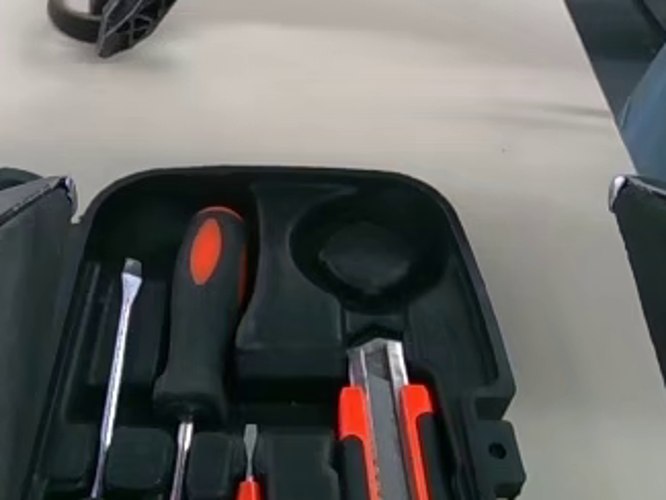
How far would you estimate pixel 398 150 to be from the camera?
376mm

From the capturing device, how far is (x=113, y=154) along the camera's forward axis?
14.51 inches

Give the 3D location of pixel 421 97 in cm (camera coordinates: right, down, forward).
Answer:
(4.4, -7.7, 40.9)

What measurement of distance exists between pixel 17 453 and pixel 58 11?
39.8 cm

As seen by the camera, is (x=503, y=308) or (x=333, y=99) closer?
(x=503, y=308)

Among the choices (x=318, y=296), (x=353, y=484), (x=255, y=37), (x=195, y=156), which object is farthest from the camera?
(x=255, y=37)

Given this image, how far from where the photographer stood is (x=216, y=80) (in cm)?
41.4

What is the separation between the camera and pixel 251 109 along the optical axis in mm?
396

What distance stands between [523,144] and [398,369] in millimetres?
162

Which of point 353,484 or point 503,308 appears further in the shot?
point 503,308

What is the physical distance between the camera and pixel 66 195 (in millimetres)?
101

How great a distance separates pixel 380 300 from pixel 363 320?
1.2 cm

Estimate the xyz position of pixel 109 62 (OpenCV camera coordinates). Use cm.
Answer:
(-12.1, -10.1, 42.4)

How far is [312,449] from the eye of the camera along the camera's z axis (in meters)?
0.240

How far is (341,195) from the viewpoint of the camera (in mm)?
318

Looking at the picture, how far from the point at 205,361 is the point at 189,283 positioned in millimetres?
33

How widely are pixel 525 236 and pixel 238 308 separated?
0.418 ft

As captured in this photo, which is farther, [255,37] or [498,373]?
[255,37]

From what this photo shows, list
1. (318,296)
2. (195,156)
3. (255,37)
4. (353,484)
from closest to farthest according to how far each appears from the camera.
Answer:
(353,484) < (318,296) < (195,156) < (255,37)

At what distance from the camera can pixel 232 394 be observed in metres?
0.263

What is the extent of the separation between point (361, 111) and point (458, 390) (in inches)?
7.18

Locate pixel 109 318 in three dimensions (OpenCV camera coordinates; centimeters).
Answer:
(-7.7, 2.3, 27.7)

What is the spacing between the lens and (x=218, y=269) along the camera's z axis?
0.928ft
